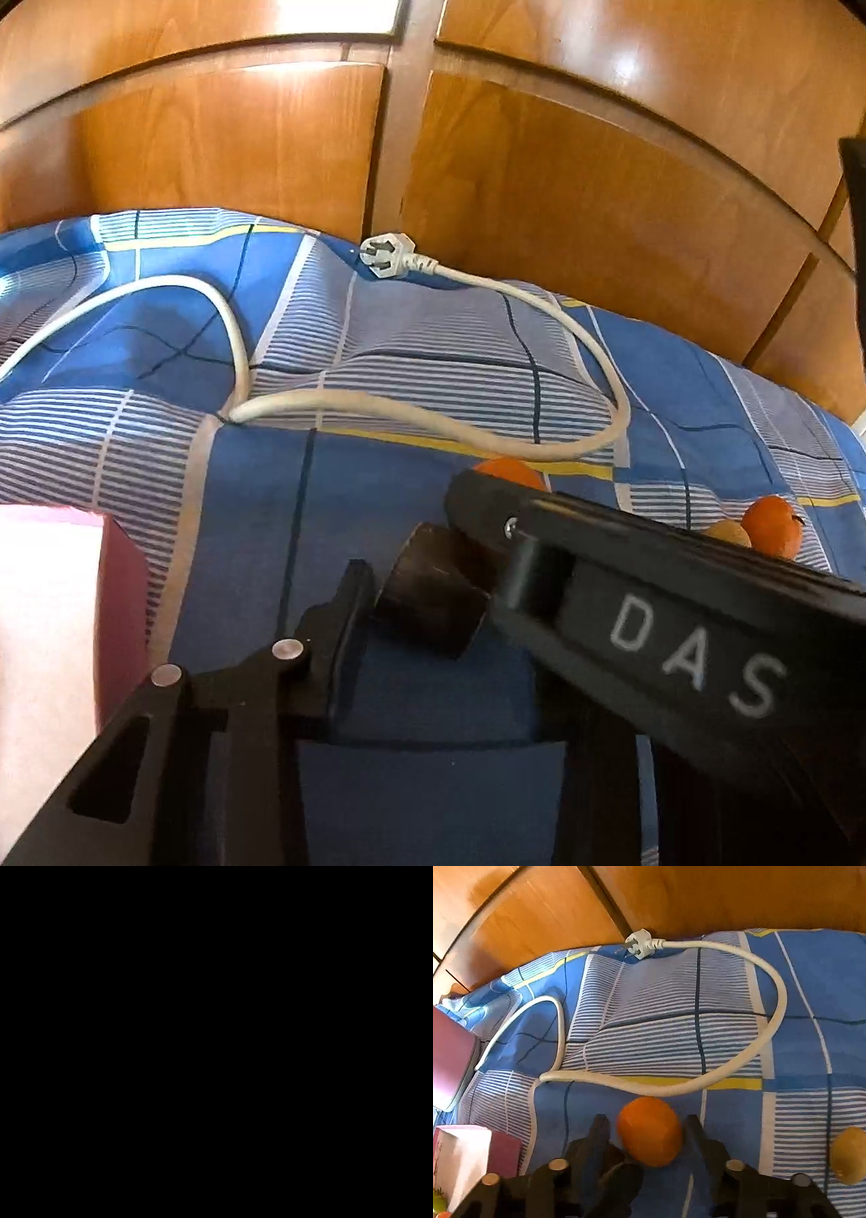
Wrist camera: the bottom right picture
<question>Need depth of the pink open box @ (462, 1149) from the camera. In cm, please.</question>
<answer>18.7 centimetres or so.</answer>
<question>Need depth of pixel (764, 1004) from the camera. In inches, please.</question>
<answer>Looks like 5.5 inches.</answer>
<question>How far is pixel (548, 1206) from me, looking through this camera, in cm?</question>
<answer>The depth is 5.0 centimetres.</answer>
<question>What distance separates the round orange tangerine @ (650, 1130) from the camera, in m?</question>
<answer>Roughly 0.107 metres.</answer>
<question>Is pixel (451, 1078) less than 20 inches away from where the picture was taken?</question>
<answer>yes</answer>
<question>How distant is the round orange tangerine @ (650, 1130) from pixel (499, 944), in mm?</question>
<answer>337 millimetres</answer>
